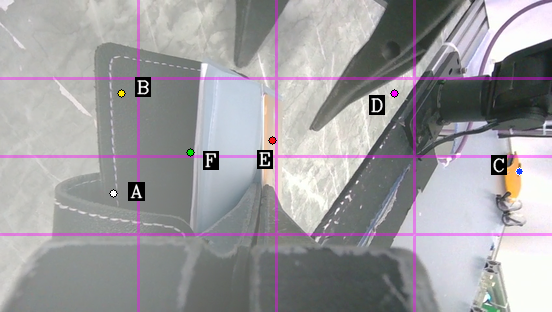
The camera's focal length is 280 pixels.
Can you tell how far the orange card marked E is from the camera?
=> 0.143 meters
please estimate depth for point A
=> 0.089 meters
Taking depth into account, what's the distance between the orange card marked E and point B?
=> 0.074 meters
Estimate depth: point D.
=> 0.353 meters
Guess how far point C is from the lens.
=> 0.712 meters
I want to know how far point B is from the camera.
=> 0.086 meters
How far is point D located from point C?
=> 0.608 meters
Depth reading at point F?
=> 0.100 meters
